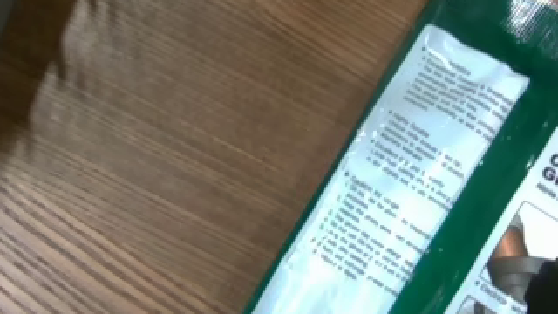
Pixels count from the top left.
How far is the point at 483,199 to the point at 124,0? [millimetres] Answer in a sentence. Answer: The real-world distance between the point at 483,199 and the point at 124,0 is approximately 184 mm.
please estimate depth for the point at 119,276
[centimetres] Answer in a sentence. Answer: In camera coordinates, the point at 119,276 has a depth of 25.9 cm.
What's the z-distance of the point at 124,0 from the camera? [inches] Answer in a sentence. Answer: Relative to the camera, the point at 124,0 sits at a depth of 10.0 in.
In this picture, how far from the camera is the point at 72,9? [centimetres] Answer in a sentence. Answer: From the lens, the point at 72,9 is about 25.3 cm away.
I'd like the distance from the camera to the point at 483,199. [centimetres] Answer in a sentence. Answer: Along the camera's viewing axis, the point at 483,199 is 25.3 cm out.
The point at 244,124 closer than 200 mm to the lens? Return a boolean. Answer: false
